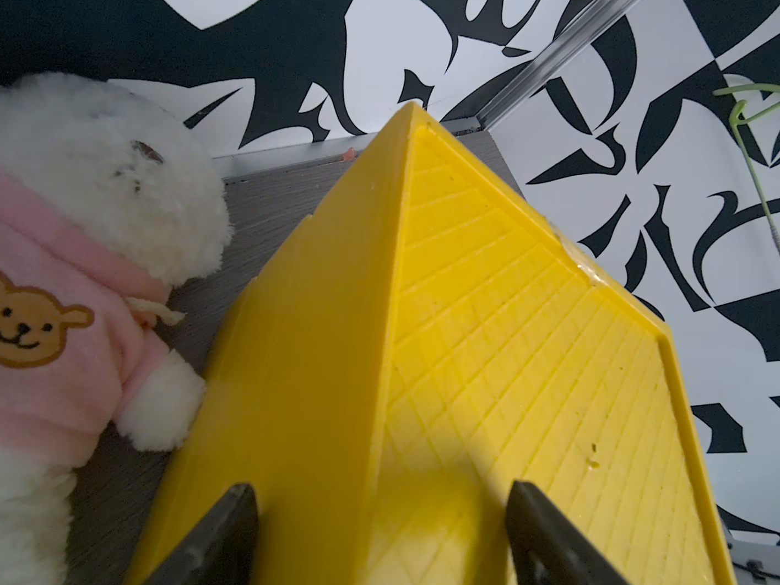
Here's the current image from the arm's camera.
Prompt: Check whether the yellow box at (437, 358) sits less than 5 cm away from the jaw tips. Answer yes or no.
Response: yes

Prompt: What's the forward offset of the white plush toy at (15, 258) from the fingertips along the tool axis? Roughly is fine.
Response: 3 in forward.

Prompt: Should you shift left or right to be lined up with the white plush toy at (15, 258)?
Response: Hmm, left.

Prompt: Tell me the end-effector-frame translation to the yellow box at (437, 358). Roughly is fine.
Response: It's 1 in right, 1 in up and 1 in forward in the gripper's frame.

